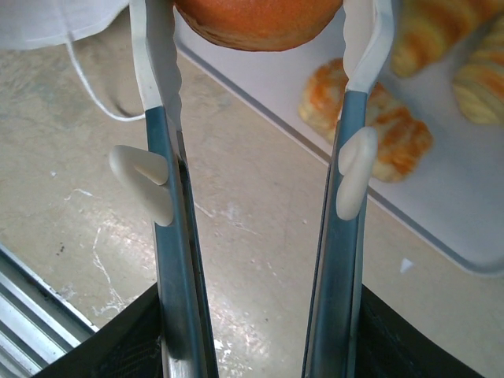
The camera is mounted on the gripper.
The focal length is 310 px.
**Which direction word would guide someone correctly about where the golden croissant @ column 478, row 83 is relative to the round bun @ column 247, row 25, right or left?**
right

**Cutting a taut straight cable from the camera to each object, which object, the golden croissant @ column 478, row 83 or the round bun @ column 247, row 25, gets the shorter cable?**
the round bun

**To tow the golden croissant @ column 478, row 83 over to the round bun @ column 247, row 25, which way should the robot drag it, left or right?**
left

